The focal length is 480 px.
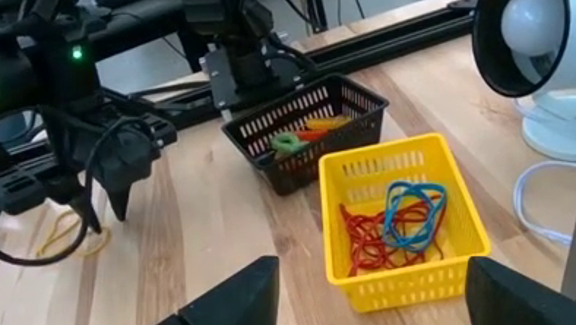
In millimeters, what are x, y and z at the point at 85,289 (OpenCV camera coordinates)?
(-195, 123, 470)

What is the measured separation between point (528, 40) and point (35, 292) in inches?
20.48

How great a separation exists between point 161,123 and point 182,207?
0.310 ft

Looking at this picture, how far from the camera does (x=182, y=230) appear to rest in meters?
0.504

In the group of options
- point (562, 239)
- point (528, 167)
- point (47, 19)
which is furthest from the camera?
point (528, 167)

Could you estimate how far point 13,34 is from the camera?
0.394 m

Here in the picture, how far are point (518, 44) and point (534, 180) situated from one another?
0.408ft

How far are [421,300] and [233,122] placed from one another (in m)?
0.297

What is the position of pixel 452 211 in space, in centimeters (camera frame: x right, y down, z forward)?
(13.7, 4.1, 38.4)

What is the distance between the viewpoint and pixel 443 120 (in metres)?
0.541

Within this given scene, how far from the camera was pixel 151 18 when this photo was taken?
0.980m

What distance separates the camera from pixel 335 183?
0.439 metres

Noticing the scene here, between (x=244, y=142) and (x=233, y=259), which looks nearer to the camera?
(x=233, y=259)

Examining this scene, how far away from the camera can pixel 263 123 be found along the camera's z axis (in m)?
0.562

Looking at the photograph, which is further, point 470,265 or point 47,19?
point 47,19

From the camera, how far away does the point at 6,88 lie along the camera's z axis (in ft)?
1.276

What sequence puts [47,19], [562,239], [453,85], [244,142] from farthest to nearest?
[453,85] > [244,142] > [47,19] > [562,239]

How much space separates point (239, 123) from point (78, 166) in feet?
0.566

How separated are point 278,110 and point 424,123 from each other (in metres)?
0.171

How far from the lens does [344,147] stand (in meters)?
0.500

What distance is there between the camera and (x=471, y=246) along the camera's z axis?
1.106 ft

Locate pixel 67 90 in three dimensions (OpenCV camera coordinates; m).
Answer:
(-0.187, -0.061, 0.426)

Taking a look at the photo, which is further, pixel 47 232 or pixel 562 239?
pixel 47 232
